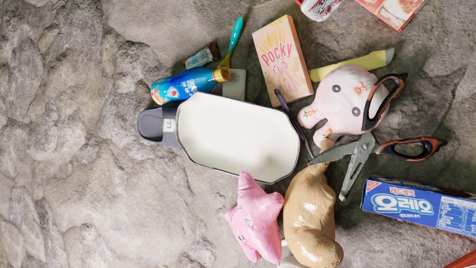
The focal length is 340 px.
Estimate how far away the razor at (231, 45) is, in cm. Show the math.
Edge pixels: (242, 16), (221, 67)
Actual size across the line of sight: about 11.6 cm
Apparent size = sqrt((242 - 221)^2 + (67 - 16)^2) = 55 px
Distance = focal length * actual size / apparent size = 340 * 11.6 / 55 = 71.7 cm
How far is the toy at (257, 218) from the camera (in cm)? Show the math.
Edge pixels: (252, 177), (249, 260)
Actual size across the line of sight: about 16.1 cm
Apparent size = sqrt((252 - 249)^2 + (260 - 177)^2) = 83 px
Distance = focal length * actual size / apparent size = 340 * 16.1 / 83 = 66.0 cm
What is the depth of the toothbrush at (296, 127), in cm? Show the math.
Edge pixels: (275, 89), (314, 157)
Actual size across the line of sight: about 14.8 cm
Apparent size = sqrt((314 - 275)^2 + (157 - 89)^2) = 78 px
Distance = focal length * actual size / apparent size = 340 * 14.8 / 78 = 64.5 cm
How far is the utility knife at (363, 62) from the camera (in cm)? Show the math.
Edge pixels: (309, 76), (393, 55)
Actual size across the line of sight: about 15.4 cm
Apparent size = sqrt((393 - 309)^2 + (76 - 55)^2) = 87 px
Distance = focal length * actual size / apparent size = 340 * 15.4 / 87 = 60.2 cm
